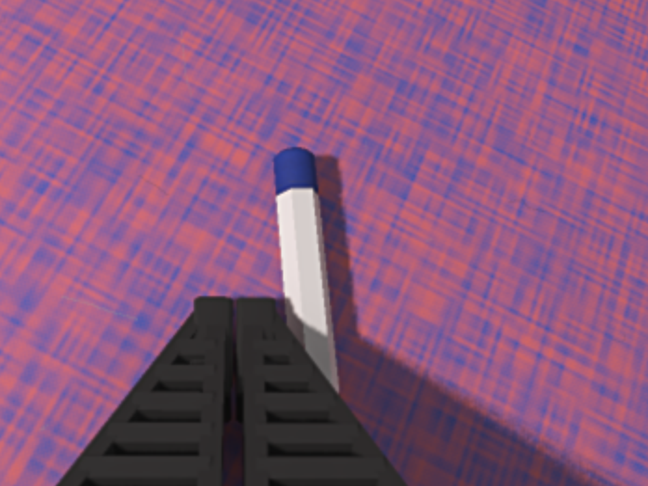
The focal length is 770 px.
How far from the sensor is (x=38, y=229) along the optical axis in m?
0.154

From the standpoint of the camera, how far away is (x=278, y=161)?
16.5cm

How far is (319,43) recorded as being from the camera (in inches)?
7.31

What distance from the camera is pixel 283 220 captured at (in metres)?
0.162

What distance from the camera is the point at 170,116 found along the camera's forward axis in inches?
6.67

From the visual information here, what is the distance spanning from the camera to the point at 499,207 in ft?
0.600

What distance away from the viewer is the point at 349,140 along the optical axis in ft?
0.586
